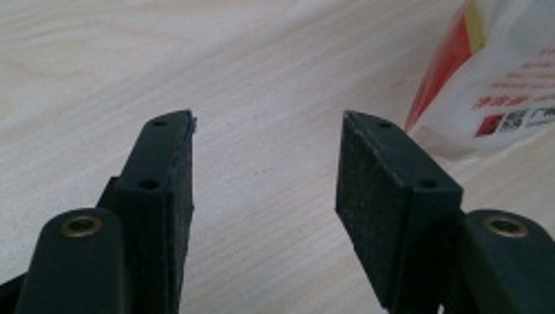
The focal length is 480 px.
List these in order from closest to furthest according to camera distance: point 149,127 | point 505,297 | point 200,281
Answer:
1. point 505,297
2. point 149,127
3. point 200,281

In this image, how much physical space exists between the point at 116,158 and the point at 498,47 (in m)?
0.114

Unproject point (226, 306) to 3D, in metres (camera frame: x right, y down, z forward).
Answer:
(-0.015, 0.043, 0.138)

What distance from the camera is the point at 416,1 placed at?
0.223 m

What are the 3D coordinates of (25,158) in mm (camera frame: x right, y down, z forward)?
(-80, 0, 146)

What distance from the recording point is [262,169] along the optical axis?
162 millimetres

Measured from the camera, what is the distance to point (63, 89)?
0.529 feet

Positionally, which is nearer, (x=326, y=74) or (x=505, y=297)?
(x=505, y=297)

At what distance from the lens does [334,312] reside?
0.144 m

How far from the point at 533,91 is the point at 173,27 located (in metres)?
0.126

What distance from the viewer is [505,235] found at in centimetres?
7.5

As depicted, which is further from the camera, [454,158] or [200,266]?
[454,158]

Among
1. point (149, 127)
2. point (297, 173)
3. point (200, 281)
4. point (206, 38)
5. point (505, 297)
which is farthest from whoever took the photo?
point (206, 38)

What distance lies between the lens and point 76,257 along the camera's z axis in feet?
0.214

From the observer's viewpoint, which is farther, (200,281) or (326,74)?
(326,74)

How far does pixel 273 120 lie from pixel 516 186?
9.1cm

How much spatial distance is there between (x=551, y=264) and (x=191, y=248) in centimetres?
9.9

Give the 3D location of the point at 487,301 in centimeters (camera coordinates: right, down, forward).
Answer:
(2.8, 2.0, 6.8)

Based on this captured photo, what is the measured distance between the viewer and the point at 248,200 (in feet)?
0.512

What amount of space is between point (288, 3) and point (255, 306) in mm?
128

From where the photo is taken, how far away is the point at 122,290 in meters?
0.062

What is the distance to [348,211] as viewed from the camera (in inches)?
4.44

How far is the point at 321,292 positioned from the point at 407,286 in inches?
2.46
